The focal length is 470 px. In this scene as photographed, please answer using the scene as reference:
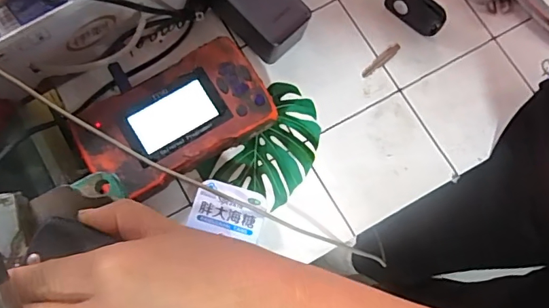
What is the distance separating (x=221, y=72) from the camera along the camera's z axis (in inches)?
17.20

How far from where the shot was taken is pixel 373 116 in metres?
0.477

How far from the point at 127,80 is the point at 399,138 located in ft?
0.899

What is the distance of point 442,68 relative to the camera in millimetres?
494

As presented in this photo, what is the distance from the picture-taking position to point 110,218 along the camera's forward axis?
0.728 feet

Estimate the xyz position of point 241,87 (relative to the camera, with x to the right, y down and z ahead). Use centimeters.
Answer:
(-3.1, -6.1, 43.5)

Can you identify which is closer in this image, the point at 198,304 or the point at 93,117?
the point at 198,304

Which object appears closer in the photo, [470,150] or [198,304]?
[198,304]

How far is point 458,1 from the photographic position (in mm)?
504

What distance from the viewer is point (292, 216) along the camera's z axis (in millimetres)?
446

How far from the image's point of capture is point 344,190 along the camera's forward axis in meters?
0.453

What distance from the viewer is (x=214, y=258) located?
0.197m

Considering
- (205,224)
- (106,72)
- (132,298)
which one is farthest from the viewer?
(106,72)

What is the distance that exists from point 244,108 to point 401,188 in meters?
0.168

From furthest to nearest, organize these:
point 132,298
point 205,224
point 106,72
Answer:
point 106,72 → point 205,224 → point 132,298

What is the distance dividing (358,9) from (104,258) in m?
0.407

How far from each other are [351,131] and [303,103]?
55mm

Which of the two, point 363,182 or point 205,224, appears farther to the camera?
point 363,182

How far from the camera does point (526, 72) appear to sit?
0.500 meters

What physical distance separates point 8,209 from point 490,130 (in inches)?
16.89

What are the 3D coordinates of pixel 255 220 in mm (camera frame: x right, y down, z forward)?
(-17, 59, 416)

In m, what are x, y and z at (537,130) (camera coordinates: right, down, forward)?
(0.253, -0.022, 0.467)

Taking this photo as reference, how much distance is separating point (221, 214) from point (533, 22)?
38.0 cm
